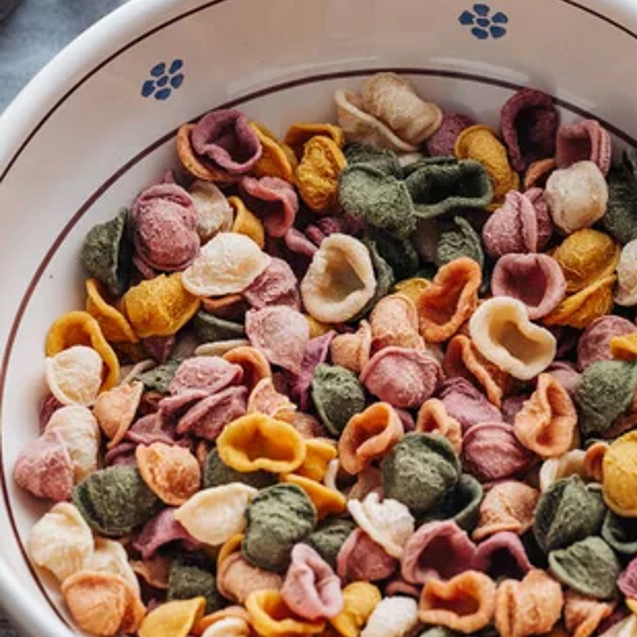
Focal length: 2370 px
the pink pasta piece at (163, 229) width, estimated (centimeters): 1.7
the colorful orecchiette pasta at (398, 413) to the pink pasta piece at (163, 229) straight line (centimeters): 8.1
